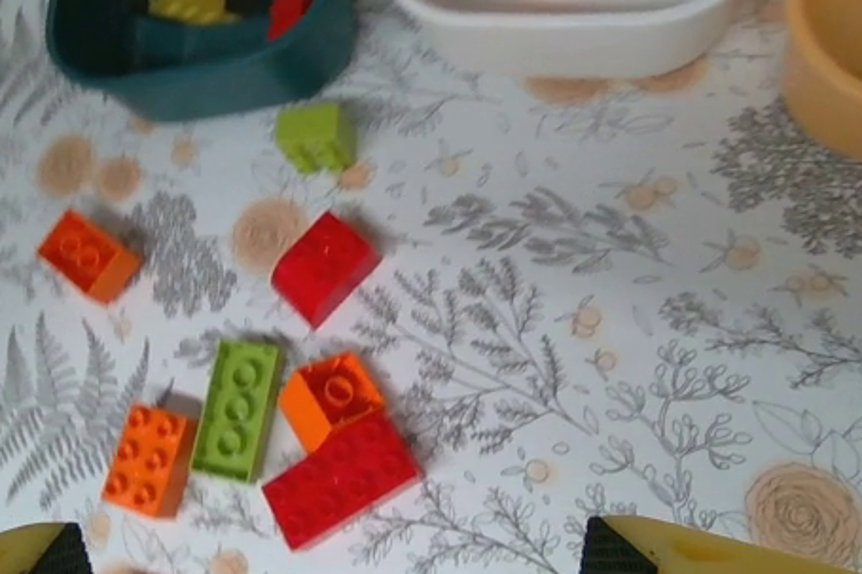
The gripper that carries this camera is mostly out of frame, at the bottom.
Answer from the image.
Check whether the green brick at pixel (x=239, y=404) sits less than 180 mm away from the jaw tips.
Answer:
No
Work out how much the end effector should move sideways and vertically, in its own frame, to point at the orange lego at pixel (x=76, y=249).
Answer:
Left by 132 mm / down by 83 mm
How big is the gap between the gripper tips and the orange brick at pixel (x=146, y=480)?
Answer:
269 mm
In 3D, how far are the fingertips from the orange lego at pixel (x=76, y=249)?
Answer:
331 mm
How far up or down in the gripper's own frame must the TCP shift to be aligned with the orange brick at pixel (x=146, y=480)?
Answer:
Down by 160 mm
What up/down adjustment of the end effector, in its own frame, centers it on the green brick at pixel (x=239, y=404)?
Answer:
Down by 133 mm
